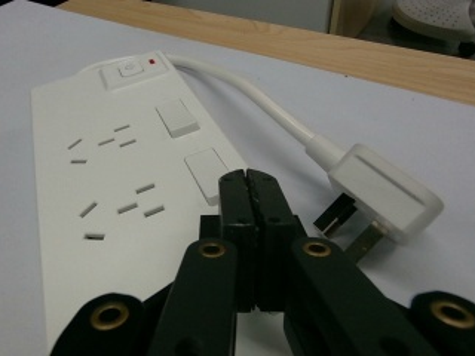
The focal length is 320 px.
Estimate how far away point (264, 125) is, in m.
0.188
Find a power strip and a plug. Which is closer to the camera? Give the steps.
Power strip: pixel (135, 153), depth ≈ 14.4 cm
Plug: pixel (400, 205), depth ≈ 10.4 cm
Compare the depths: 10.4 < 14.4
Closer: plug
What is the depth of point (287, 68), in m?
0.225
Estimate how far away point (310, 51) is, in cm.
28.1
